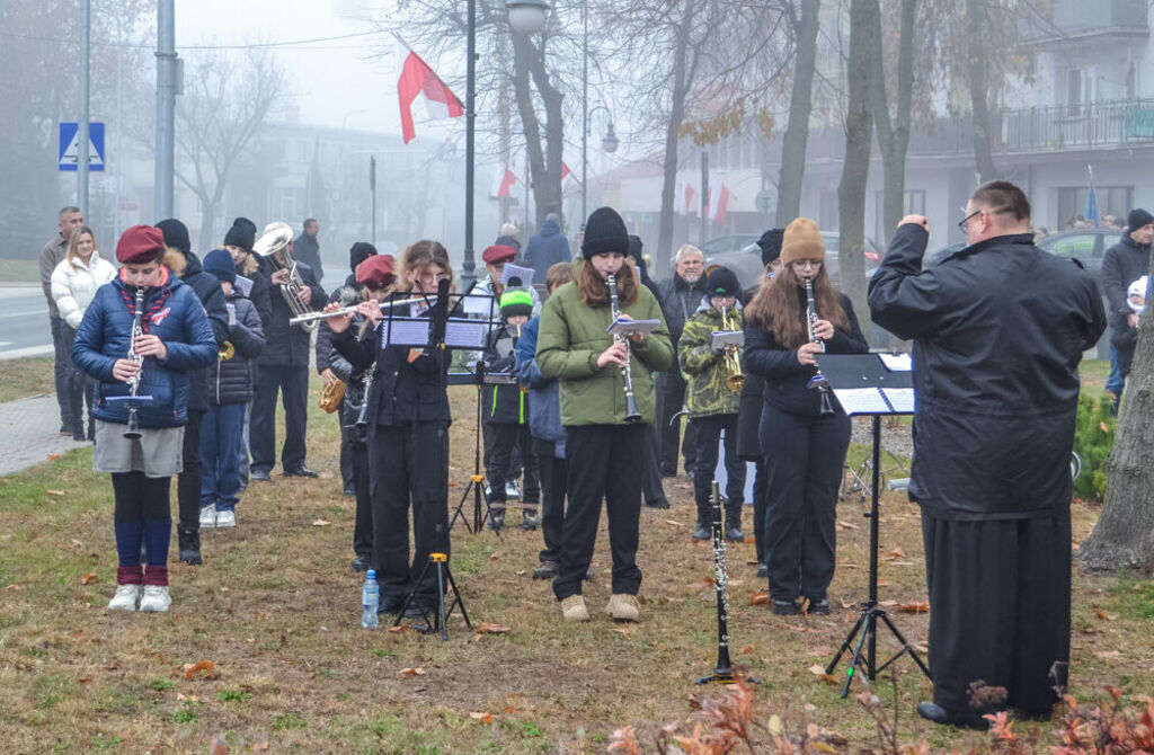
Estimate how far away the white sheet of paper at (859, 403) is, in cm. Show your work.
Edges: (833, 390), (891, 411)
Actual size ~ 27.2 cm
Apparent size = sqrt((891 - 833)**2 + (411 - 390)**2) = 62 px
Focal length ~ 1450 px
Distance = focal length * actual size / apparent size = 1450 * 27.2 / 62 = 636.1 cm
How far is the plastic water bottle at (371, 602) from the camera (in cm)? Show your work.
Edges: (371, 568), (371, 629)
Actual size ~ 31.8 cm
Apparent size = 629 - 568 = 61 px
Distance = focal length * actual size / apparent size = 1450 * 31.8 / 61 = 755.9 cm
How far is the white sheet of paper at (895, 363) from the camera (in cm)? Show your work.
Edges: (881, 361), (912, 360)
Actual size ~ 13.8 cm
Apparent size = sqrt((912 - 881)**2 + (361 - 360)**2) = 31 px
Distance = focal length * actual size / apparent size = 1450 * 13.8 / 31 = 645.5 cm
